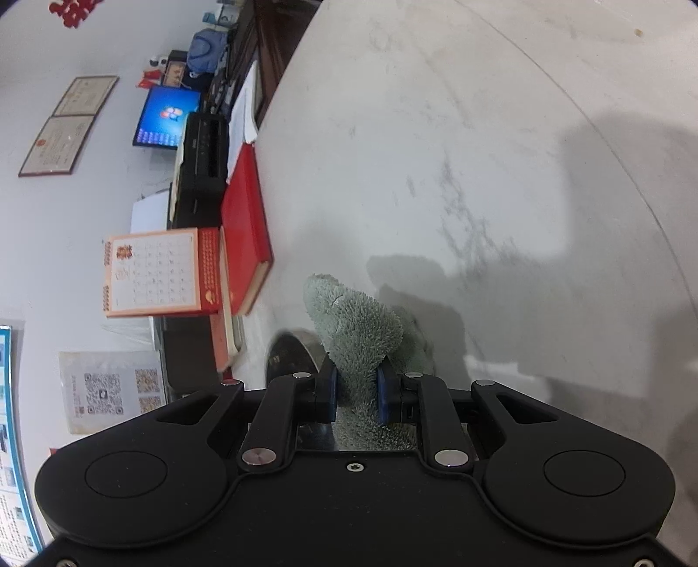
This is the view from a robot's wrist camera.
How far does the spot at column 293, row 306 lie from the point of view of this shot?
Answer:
Roughly 368 mm
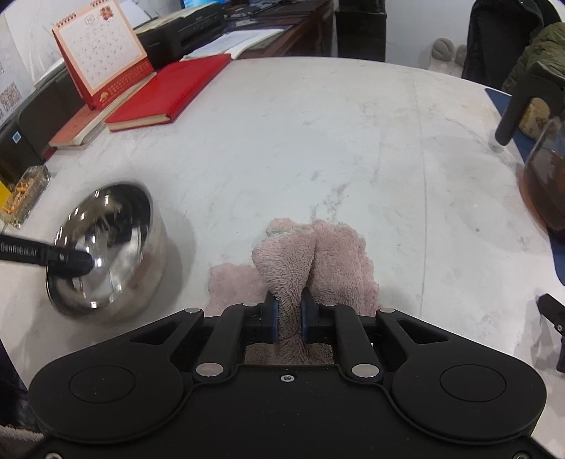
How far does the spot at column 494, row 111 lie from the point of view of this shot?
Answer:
Roughly 299 mm
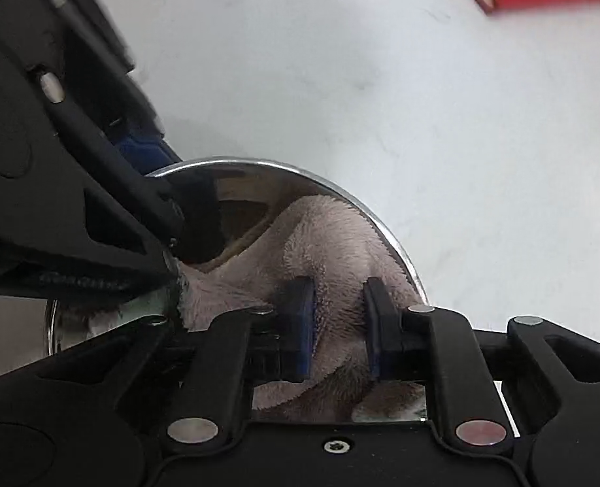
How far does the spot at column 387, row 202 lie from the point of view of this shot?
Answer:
Roughly 260 mm
